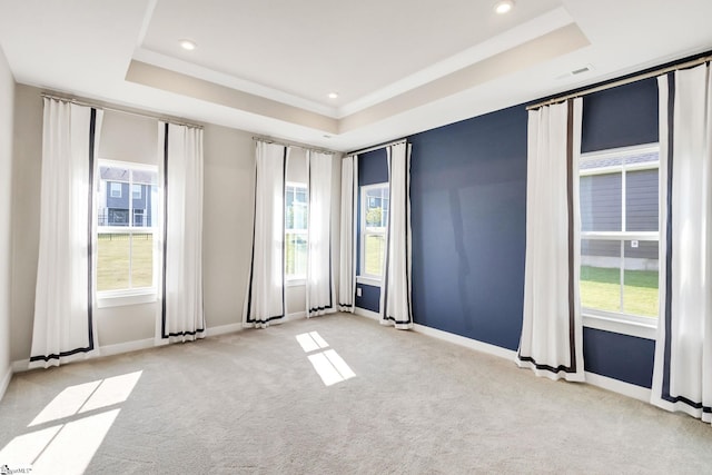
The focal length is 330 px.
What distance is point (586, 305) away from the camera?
3.03 meters

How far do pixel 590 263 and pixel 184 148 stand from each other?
4.41m

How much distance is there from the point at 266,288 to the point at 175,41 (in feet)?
9.61

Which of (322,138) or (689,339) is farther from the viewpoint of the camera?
(322,138)

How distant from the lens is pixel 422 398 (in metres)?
2.66

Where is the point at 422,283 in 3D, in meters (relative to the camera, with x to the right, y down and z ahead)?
(0.89, 0.61, 4.45)

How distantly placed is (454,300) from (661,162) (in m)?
2.31

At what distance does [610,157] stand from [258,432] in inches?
140

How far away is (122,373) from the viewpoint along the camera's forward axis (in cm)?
305

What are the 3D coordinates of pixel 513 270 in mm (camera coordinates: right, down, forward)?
(1649, 350, 3479)

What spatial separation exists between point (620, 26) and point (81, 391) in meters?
4.73

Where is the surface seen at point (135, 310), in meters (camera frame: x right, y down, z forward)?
(-2.44, 0.81, 3.66)

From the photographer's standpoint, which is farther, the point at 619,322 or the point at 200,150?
the point at 200,150

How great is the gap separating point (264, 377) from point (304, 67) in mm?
3020

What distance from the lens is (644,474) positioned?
185 centimetres

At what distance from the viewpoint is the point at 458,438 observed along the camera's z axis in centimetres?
215

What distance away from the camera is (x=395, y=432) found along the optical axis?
2211mm

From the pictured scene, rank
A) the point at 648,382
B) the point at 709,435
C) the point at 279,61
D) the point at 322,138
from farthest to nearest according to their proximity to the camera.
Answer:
the point at 322,138 → the point at 279,61 → the point at 648,382 → the point at 709,435

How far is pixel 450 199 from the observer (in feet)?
13.4

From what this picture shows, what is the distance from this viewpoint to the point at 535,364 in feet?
10.2

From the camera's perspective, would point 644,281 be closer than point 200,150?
Yes

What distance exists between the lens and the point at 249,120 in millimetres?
4035

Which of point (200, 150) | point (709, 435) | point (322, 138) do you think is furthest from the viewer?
point (322, 138)
